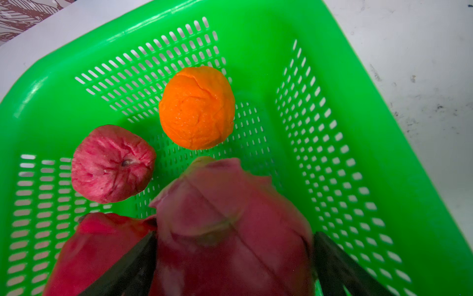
I need the width of the orange ball at (196, 107). I need it in cm.
Answer:
6.5 cm.
How far off is the bumpy red ball at (113, 163) from whoever took this picture? I need it in cm.
Answer:
14.8 cm.
Between the green basket and the orange ball at (196, 107), which is nearer the lens?
Answer:
The green basket.
Give an estimate of the distance between the green basket at (383, 128) and the bumpy red ball at (113, 163). I need it in cm.
Answer:
19.3 cm.
